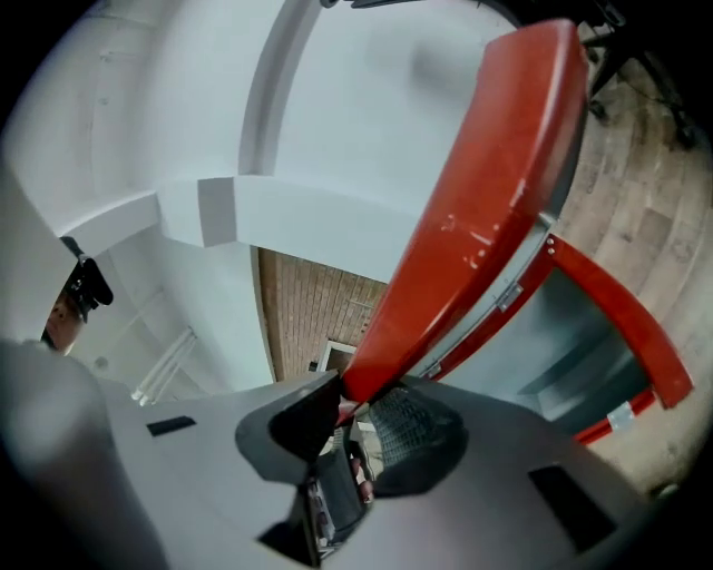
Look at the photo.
What's the distance from my viewpoint to the spot at pixel [217, 312]? [cm] A rough figure will do. Return JSON.
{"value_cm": 148}
Please tell me the depth of the spot at pixel [210, 257] as seen from the camera. [cm] A rough figure will do. Return JSON.
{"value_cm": 111}
Please determine how far apart the spot at pixel [319, 251] and the spot at pixel [217, 312] are. [cm] A rough figure will do. Return JSON.
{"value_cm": 144}
How far does the spot at pixel [248, 186] lie from the point of view of this shot? [cm] A rough figure will do. Return JSON.
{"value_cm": 75}
Estimate depth: the spot at pixel [319, 251]. [cm] A rough figure will do. Return JSON.
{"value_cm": 93}
Are the camera and the spot at pixel [262, 170] separated by more than 40cm? Return JSON.
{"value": true}
